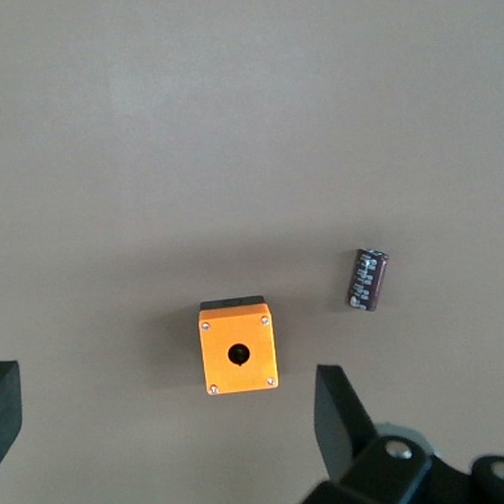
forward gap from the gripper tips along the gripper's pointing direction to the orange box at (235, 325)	0.324 meters.
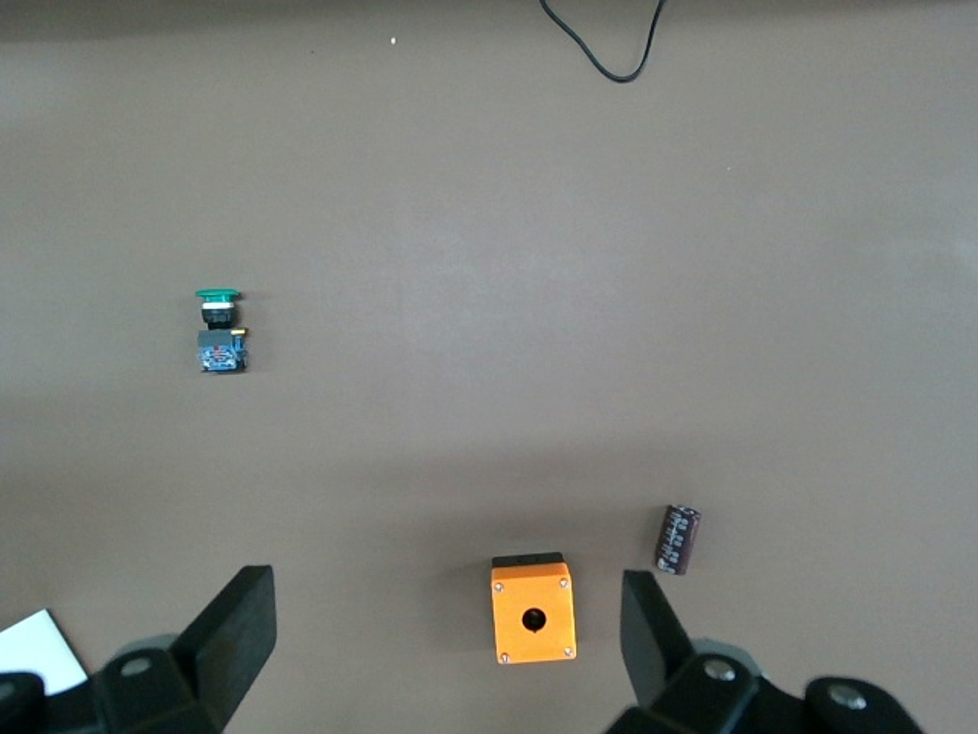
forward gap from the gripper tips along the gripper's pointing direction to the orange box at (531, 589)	0.351 meters.
